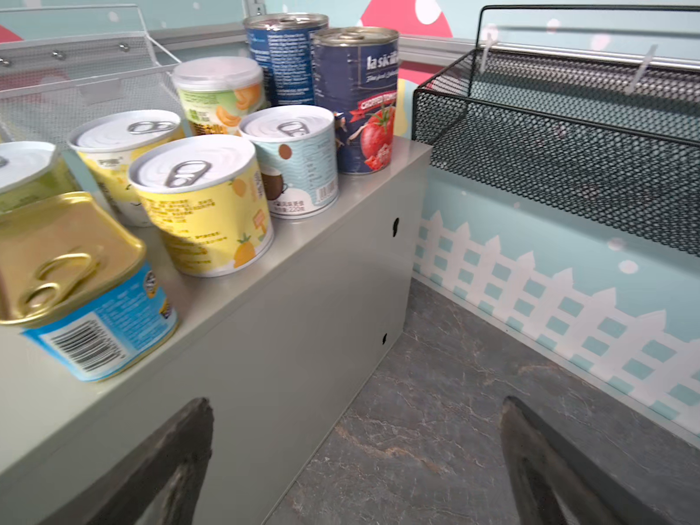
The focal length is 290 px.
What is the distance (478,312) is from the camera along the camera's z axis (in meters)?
0.627

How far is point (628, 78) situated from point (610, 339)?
1.245 ft

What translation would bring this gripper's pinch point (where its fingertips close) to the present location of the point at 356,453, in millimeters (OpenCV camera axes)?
(10, 214, 345)

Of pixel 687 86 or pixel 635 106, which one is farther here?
pixel 635 106

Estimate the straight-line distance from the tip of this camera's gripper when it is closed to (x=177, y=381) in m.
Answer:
0.133

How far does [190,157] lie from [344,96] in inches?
5.22

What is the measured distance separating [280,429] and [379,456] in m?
0.195

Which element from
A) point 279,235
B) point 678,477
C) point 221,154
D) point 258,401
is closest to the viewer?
point 221,154

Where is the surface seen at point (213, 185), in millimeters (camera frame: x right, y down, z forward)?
(-76, -41, 165)

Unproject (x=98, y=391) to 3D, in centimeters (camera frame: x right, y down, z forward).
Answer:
(-12.3, 5.9, 14.8)

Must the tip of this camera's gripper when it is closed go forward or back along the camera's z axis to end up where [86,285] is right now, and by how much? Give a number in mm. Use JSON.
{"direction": "forward", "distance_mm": 34}

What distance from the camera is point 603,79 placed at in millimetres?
316

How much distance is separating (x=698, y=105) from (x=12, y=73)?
2.861ft

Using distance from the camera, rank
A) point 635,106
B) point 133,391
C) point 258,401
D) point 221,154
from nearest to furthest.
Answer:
1. point 133,391
2. point 221,154
3. point 258,401
4. point 635,106

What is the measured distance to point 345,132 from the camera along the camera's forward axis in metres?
0.267

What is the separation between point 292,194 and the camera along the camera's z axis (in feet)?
0.760

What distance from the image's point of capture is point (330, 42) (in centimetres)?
22.8

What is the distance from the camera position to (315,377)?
1.094 feet

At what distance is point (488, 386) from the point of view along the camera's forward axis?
0.504 m

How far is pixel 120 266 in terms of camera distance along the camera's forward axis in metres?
0.137

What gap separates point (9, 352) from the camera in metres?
0.164

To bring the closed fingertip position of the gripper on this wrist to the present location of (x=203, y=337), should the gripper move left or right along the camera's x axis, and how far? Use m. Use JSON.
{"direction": "left", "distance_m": 0.089}

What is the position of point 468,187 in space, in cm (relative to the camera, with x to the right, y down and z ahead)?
(21.7, -12.9, 52.9)

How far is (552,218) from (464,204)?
144mm

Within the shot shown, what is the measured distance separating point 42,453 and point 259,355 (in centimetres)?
11.8

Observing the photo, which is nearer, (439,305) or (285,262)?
(285,262)

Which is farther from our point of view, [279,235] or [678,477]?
[678,477]
